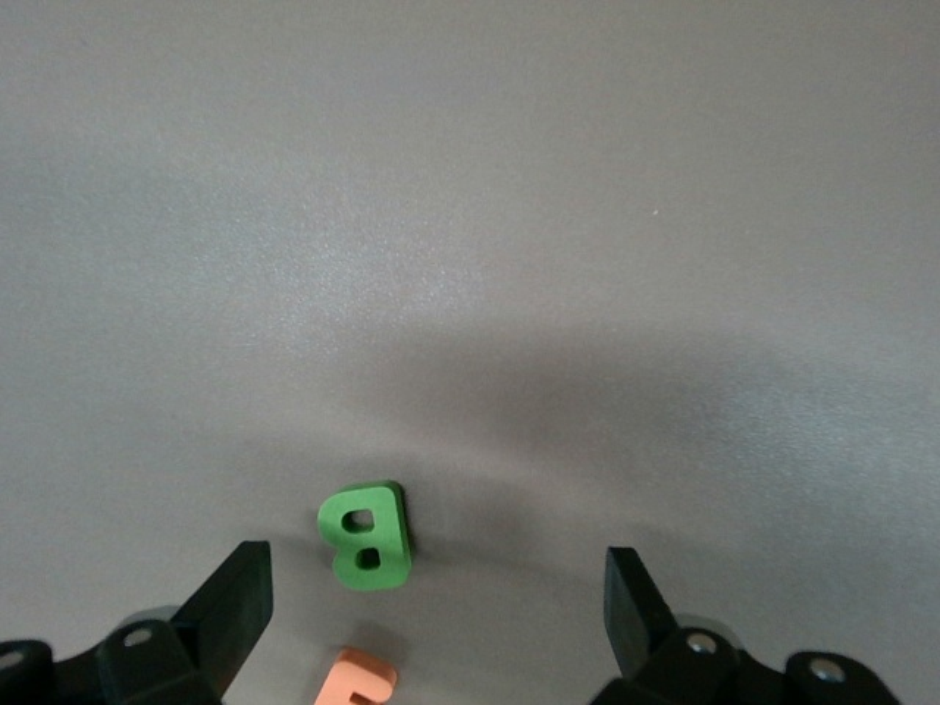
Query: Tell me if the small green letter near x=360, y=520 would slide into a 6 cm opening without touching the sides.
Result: yes
